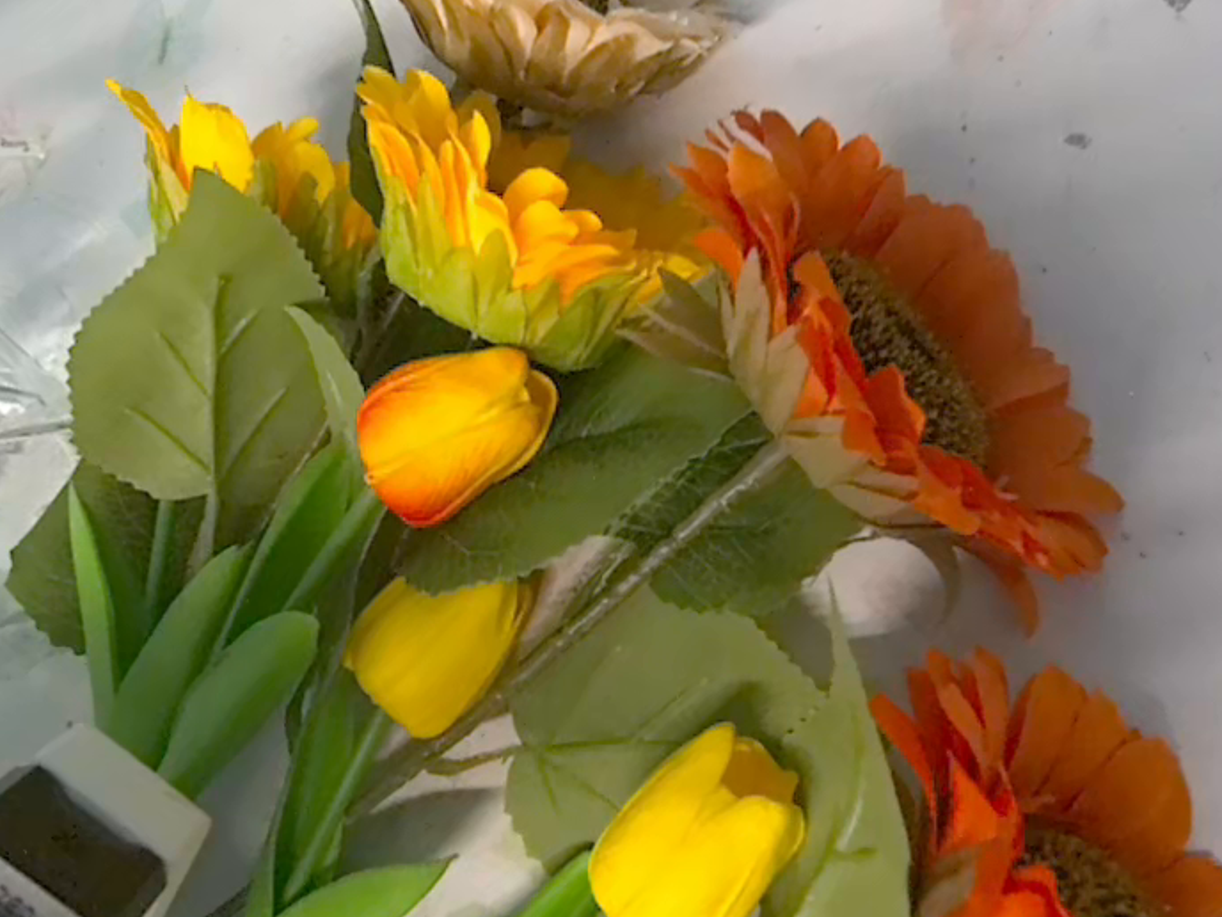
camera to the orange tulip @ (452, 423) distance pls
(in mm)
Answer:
252 millimetres
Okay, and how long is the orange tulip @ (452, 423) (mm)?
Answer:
41 millimetres
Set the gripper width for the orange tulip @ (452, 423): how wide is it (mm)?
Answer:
29 millimetres
